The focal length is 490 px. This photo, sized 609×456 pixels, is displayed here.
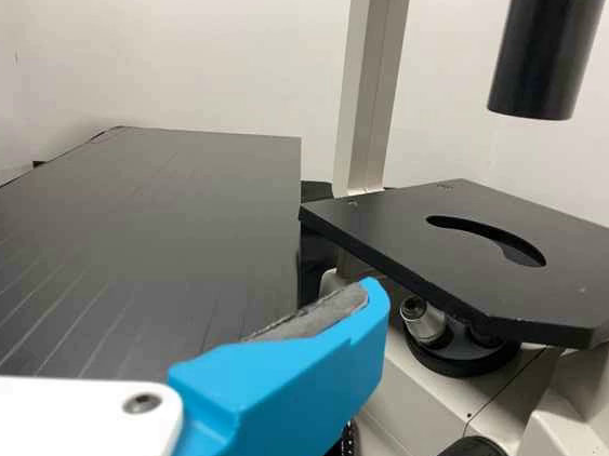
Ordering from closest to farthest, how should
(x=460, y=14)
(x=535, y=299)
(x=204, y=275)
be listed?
(x=535, y=299) < (x=204, y=275) < (x=460, y=14)

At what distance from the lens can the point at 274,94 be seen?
1.084m

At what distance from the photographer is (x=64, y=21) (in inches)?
40.67

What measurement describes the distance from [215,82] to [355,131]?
73.7 cm

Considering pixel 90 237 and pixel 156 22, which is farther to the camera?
pixel 156 22

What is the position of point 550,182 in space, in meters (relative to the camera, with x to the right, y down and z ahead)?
(0.494, -0.093, 0.976)

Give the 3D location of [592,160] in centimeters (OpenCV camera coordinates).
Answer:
(52.4, -12.3, 88.2)

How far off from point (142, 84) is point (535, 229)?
0.956 m

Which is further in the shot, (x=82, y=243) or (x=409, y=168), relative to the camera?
(x=409, y=168)

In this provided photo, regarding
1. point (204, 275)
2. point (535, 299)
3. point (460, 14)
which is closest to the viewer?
point (535, 299)

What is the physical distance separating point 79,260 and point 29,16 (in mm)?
907

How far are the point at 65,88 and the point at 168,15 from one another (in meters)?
0.281

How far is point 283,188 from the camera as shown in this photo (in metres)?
0.555

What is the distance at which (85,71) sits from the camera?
3.520 feet

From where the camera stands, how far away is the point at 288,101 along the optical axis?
1089mm

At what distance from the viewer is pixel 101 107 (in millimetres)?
1103

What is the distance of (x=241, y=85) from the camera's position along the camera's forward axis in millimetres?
1078

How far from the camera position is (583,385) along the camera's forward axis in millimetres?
261

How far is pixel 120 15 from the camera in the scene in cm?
102.9

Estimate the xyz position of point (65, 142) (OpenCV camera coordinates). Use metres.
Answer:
(-0.547, -0.197, 1.138)

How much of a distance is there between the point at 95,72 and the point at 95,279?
87.9cm

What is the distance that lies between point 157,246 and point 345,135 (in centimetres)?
18.4

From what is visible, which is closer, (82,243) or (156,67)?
(82,243)
